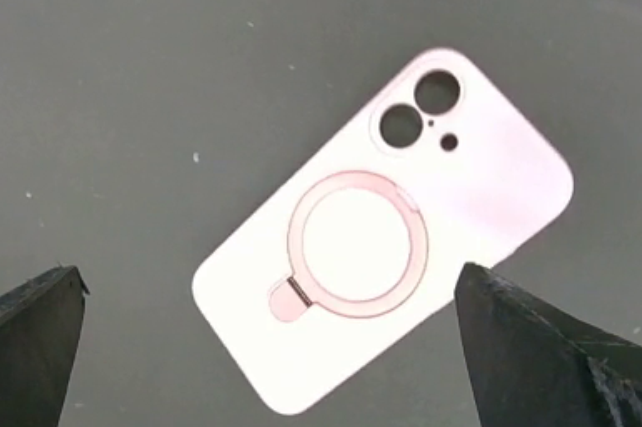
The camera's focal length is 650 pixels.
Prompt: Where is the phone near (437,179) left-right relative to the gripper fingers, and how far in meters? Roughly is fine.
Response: Right: 0.06 meters.

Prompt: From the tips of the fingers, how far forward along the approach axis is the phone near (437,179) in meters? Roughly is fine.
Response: Approximately 0.08 meters.

